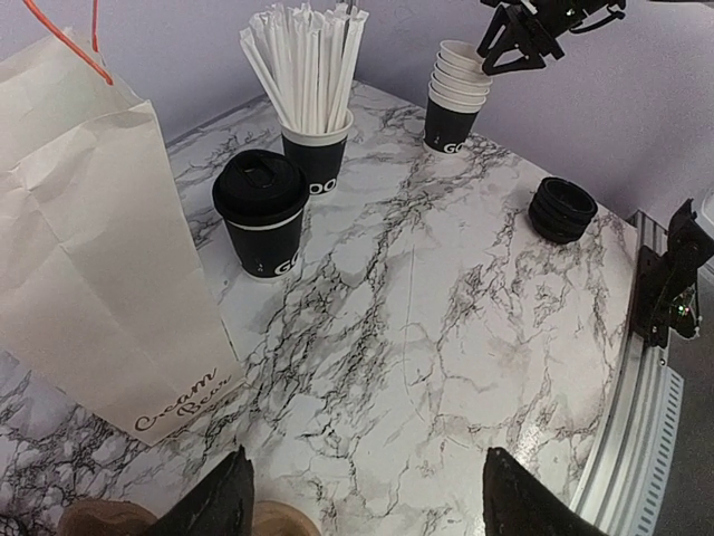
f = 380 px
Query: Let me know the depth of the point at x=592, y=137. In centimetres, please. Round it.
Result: The point at x=592, y=137 sits about 58 centimeters away.
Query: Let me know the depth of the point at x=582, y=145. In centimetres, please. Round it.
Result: The point at x=582, y=145 sits about 60 centimeters away.
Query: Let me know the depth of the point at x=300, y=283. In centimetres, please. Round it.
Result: The point at x=300, y=283 sits about 40 centimeters away.
